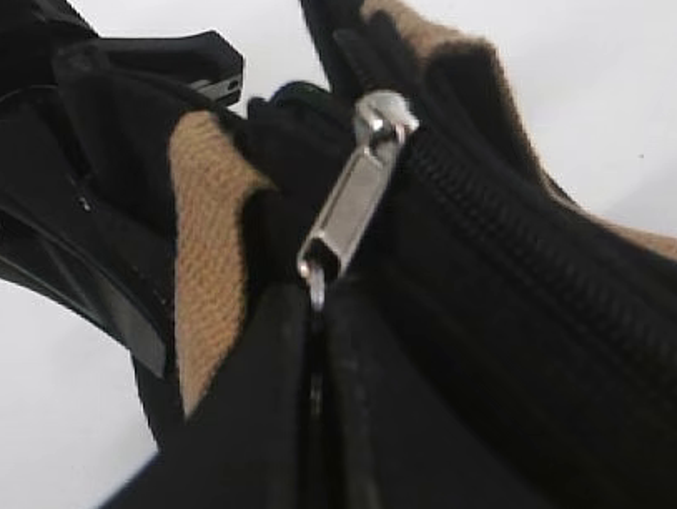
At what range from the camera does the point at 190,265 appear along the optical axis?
14.3 cm

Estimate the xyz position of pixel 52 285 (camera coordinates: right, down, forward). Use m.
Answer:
(-0.074, 0.008, 0.213)

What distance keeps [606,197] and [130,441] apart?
8.43 inches

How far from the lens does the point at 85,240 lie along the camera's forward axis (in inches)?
7.43

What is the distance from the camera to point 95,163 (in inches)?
7.00

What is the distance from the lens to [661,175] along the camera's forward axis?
0.329 m

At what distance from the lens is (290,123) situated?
12.7 centimetres

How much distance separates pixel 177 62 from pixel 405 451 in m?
0.197

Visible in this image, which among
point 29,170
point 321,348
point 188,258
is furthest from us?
point 29,170

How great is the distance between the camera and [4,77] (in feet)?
0.689

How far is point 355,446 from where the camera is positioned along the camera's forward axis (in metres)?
0.081

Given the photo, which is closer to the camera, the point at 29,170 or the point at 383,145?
the point at 383,145

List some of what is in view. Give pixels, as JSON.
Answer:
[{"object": "zipper", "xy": [356, 200]}]

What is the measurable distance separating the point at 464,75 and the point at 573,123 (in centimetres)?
25.3

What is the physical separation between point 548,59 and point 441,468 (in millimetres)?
345

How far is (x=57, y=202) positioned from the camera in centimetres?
19.2

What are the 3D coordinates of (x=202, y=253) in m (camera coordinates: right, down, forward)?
(-0.023, 0.000, 0.139)

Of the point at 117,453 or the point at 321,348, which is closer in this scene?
the point at 321,348
